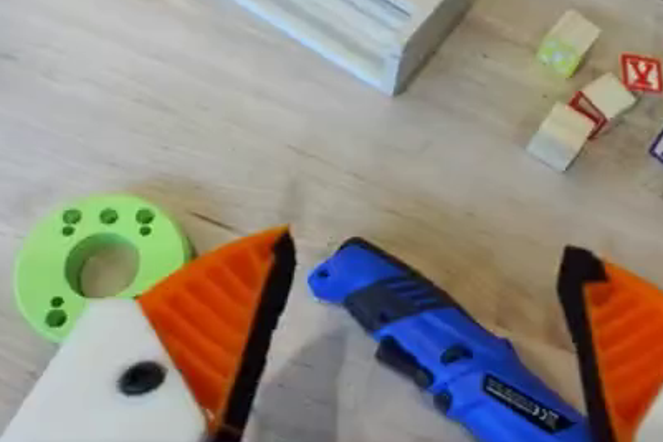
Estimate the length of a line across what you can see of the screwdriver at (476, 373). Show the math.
True span ≈ 5.2 cm
Edges: (442, 413), (506, 340)
Span in the image = sqrt((506 - 442)^2 + (413 - 340)^2) = 97 px
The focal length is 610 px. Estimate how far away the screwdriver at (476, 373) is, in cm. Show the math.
Depth = focal length * true span / span in the image = 610 * 5.2 / 97 = 32.7 cm
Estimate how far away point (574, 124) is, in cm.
39.8
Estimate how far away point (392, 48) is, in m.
0.379
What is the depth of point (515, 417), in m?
0.304
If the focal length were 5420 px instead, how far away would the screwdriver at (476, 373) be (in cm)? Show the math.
Depth = focal length * true span / span in the image = 5420 * 5.2 / 97 = 290.6 cm
